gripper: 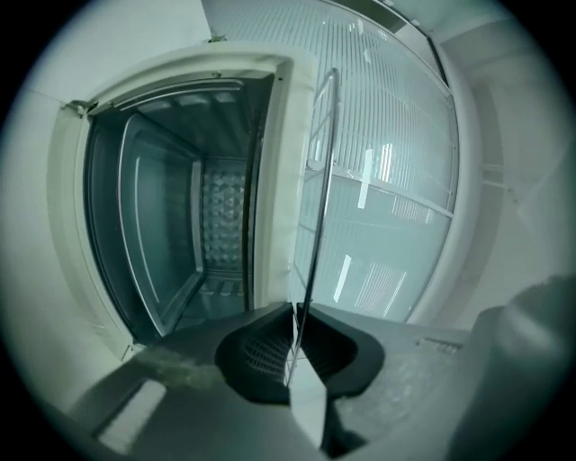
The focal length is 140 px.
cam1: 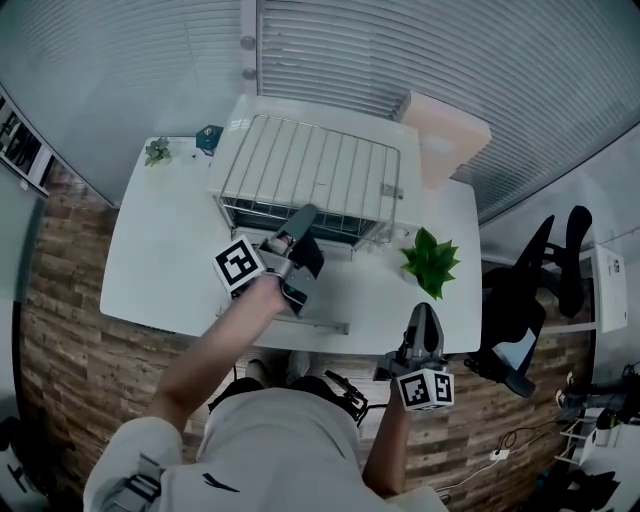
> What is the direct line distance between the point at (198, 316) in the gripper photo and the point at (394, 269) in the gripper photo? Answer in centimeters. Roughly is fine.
roughly 84 cm
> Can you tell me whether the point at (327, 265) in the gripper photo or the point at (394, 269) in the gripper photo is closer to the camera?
the point at (327, 265) in the gripper photo
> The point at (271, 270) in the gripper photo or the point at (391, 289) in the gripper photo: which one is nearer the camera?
the point at (271, 270) in the gripper photo
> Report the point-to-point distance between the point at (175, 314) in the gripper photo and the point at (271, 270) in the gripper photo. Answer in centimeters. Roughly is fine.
roughly 24 cm
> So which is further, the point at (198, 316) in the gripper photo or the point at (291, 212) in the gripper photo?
the point at (198, 316) in the gripper photo
